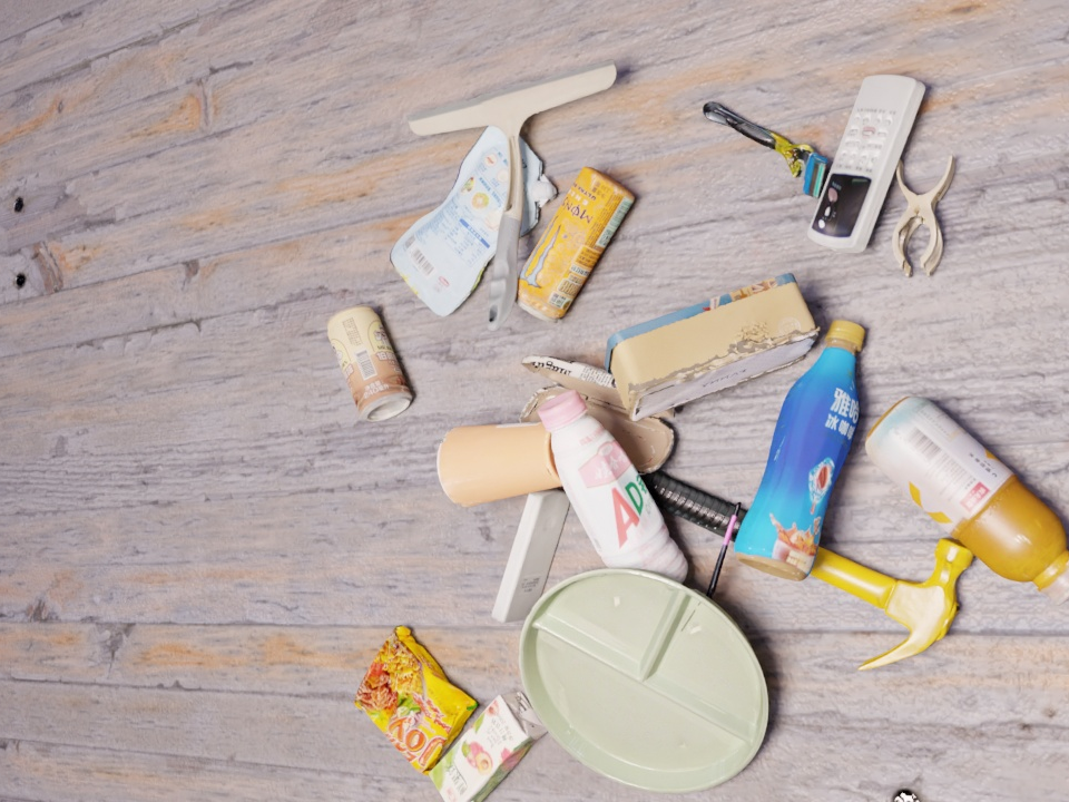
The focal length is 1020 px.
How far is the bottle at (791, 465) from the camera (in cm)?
84.4
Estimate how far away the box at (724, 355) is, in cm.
86.0
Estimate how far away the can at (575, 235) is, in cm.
98.2
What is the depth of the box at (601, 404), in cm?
95.0
